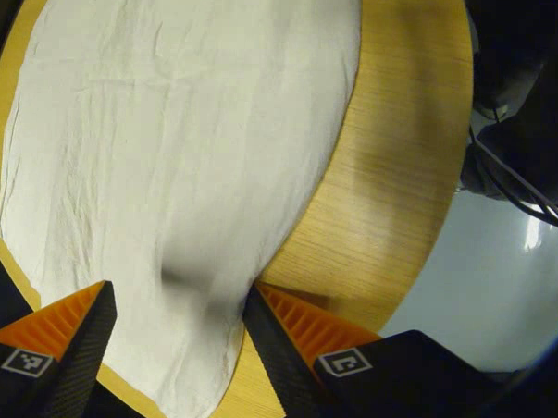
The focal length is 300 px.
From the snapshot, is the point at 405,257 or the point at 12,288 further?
the point at 12,288

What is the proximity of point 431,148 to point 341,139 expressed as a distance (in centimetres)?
4.2

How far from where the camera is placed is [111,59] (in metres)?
0.173

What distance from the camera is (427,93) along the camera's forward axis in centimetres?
11.2

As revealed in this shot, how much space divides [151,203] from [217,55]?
10.8 centimetres

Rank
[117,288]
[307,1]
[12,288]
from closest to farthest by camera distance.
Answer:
[307,1], [117,288], [12,288]

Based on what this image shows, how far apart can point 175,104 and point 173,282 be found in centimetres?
12.1

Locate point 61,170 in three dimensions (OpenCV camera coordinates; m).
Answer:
(-0.189, -0.034, 0.207)

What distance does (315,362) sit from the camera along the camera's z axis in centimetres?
8.4

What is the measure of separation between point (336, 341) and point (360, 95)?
4.47 inches

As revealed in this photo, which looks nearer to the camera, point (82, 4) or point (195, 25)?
point (195, 25)

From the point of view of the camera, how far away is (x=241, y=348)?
0.522 ft

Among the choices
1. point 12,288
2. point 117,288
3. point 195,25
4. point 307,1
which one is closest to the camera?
point 307,1

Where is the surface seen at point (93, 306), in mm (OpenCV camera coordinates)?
(-77, 53, 107)

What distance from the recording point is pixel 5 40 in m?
0.326

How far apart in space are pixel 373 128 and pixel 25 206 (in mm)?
370

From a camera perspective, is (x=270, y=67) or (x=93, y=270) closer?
(x=270, y=67)

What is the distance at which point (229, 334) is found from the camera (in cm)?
15.6

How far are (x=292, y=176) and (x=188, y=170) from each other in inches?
2.35

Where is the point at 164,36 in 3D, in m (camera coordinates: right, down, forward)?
(-0.068, -0.128, 0.152)

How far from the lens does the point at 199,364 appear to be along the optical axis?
0.547 feet

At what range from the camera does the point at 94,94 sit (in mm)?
184

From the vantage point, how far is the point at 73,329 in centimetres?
8.5
